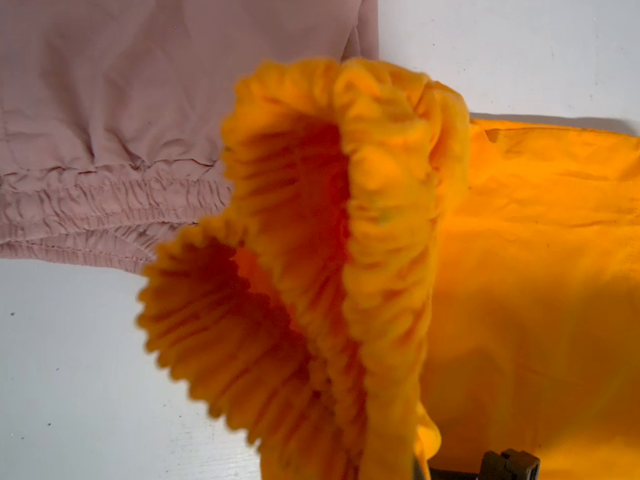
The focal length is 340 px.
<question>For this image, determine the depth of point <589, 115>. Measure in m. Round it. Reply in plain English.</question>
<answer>Looks like 0.31 m.</answer>
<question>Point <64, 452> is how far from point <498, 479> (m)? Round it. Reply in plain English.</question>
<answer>It's about 0.31 m.</answer>
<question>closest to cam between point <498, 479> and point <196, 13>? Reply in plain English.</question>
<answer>It's point <498, 479>.</answer>
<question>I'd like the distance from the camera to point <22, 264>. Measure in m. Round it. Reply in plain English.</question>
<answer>Around 0.28 m.</answer>
